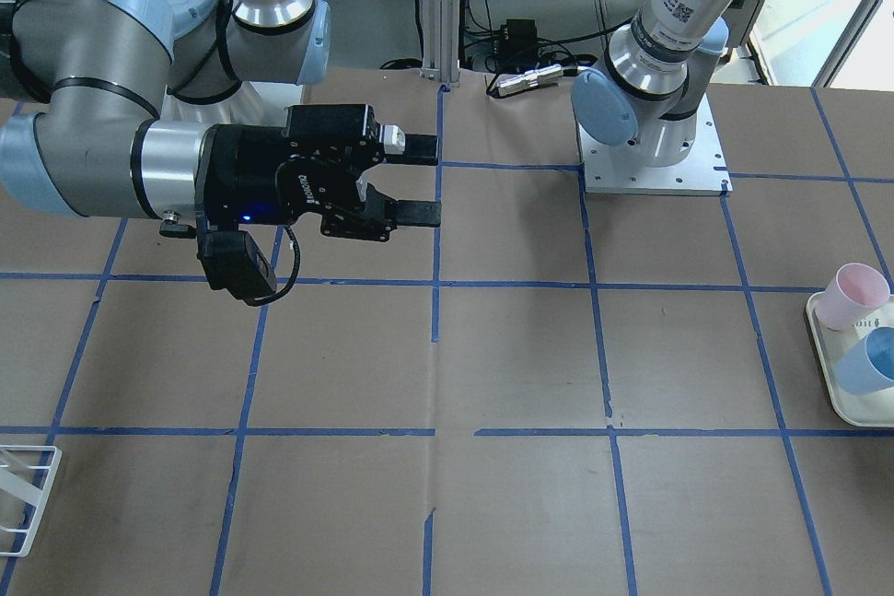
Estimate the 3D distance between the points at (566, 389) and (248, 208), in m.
0.534
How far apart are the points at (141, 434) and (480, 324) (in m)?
0.475
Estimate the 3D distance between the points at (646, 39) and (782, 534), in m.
0.645
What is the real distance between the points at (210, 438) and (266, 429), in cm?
7.1
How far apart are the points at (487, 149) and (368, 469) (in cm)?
59.2
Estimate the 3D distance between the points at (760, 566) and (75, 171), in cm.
81.6
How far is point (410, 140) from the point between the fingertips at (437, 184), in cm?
5.9
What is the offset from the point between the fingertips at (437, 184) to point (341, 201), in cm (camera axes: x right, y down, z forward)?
-7.8, 1.2, 0.5
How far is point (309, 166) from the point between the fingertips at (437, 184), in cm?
9.9
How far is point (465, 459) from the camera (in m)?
0.833
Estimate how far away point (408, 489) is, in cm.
81.3
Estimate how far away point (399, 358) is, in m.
0.906
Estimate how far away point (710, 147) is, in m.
1.122
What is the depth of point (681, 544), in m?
0.797
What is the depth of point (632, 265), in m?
1.003
